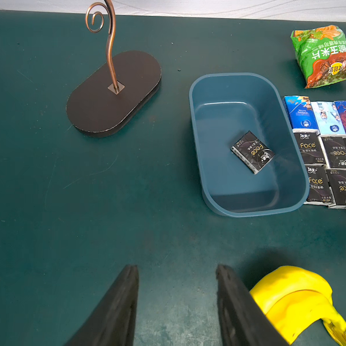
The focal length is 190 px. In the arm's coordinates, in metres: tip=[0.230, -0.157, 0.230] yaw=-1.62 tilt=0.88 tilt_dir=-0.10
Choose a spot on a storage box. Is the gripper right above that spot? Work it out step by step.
Storage box: at (234, 75)
Where the gripper would land: (169, 264)
Gap right in the picture ~ 0.113 m
Gap up in the picture ~ 0.293 m
Picture right, in the arm's axes = (cos(yaw), sin(yaw)) = (cos(-1.62), sin(-1.62)) = (-0.049, -0.999)
Picture up, in the arm's axes = (-sin(yaw), cos(yaw)) = (0.999, -0.049)
Move = gap right * picture right + gap up * picture up = 0.113 * (-0.049, -0.999) + 0.293 * (0.999, -0.049) = (0.287, -0.127) m
Goal = tip + move = (0.230, -0.157) + (0.287, -0.127) = (0.517, -0.284) m
Distance to move = sqrt(0.287**2 + (-0.127)**2) = 0.314 m
Lined up (within 0.02 m)? 0.314 >= 0.02, so no
